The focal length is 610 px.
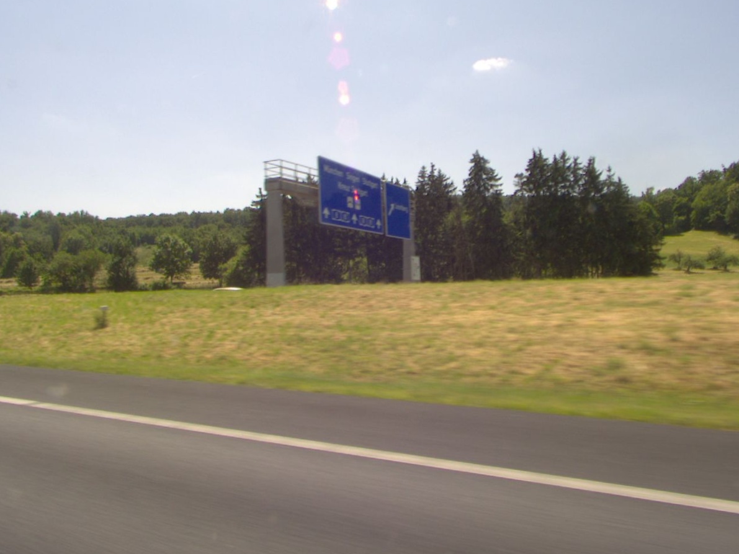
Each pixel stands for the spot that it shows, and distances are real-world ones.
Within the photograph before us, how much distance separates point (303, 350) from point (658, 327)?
8.43 meters

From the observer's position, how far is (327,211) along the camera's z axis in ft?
125

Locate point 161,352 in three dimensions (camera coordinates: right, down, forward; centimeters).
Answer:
(-605, 211, 1754)

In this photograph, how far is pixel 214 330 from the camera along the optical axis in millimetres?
18553

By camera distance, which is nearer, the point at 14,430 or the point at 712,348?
the point at 14,430

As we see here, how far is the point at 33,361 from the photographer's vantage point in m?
15.4

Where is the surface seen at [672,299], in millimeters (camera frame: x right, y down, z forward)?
(7901, 569, 15957)

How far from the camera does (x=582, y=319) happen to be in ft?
49.3

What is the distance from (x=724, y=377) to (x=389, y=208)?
36.9m

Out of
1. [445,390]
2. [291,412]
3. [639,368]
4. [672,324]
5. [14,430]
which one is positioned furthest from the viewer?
[672,324]

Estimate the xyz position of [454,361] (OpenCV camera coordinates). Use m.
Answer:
(1.88, 1.79, 13.40)

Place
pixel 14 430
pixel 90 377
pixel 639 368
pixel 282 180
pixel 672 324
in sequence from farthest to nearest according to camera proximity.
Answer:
pixel 282 180, pixel 672 324, pixel 90 377, pixel 639 368, pixel 14 430

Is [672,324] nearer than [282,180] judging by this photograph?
Yes

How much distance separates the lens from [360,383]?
37.0 ft

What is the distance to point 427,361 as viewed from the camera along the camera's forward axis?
1370 cm

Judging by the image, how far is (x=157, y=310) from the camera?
23935 millimetres

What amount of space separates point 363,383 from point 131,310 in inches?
634

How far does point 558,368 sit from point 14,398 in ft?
31.9

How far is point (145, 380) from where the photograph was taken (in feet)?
38.8

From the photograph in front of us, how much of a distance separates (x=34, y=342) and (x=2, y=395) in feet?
41.9

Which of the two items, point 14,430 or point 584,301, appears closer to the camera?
point 14,430

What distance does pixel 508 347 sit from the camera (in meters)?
13.4

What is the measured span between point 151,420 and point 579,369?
8057 millimetres
